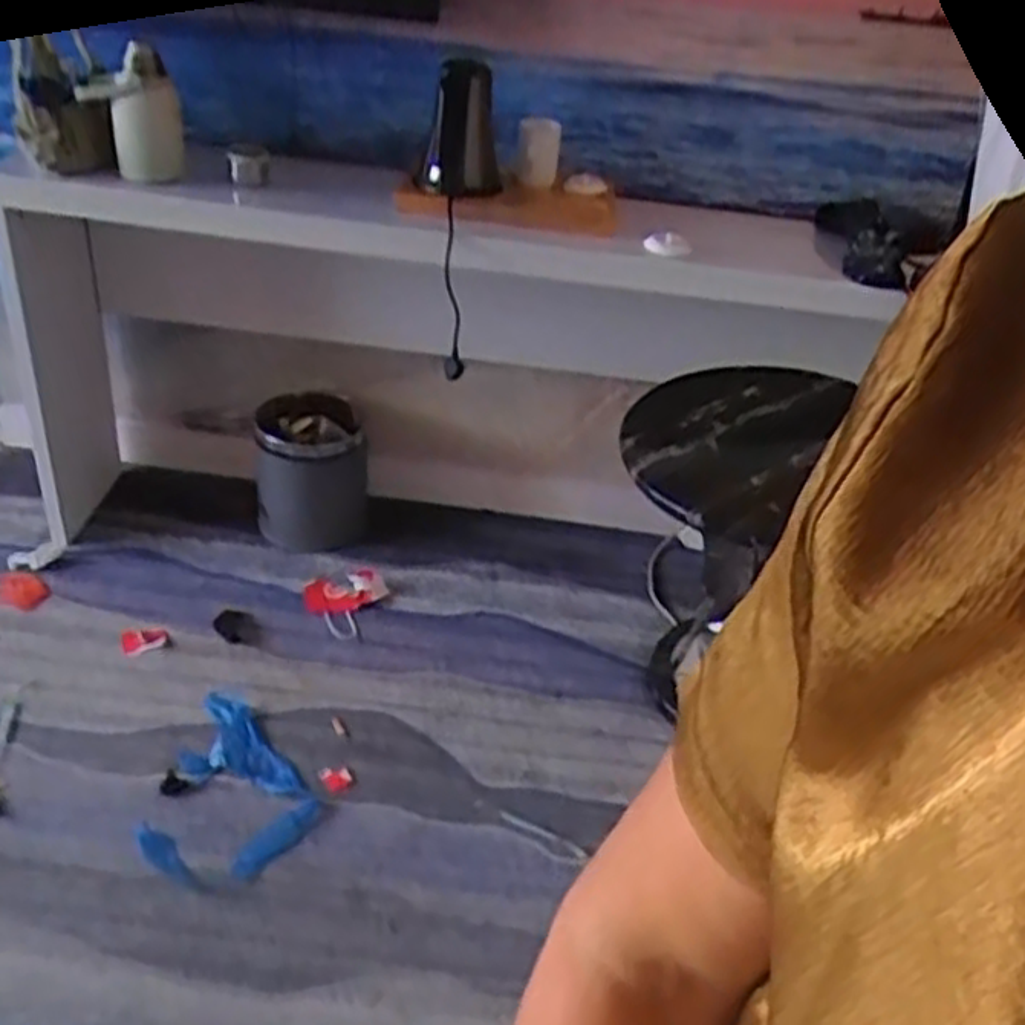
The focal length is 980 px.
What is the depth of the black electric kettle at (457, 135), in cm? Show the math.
Opposite edges: (457, 57), (457, 196)
Physical size ~ 23.0 cm
Size in the image = 196 - 57 = 139 px
Distance from the camera = focal length * physical size / size in the image = 980 * 23.0 / 139 = 162.2 cm
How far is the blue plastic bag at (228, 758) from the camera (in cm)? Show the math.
Opposite edges: (250, 706), (162, 872)
Physical size ~ 29.5 cm
Size in the image = sqrt((250 - 162)**2 + (872 - 706)**2) = 188 px
Distance from the camera = focal length * physical size / size in the image = 980 * 29.5 / 188 = 153.8 cm
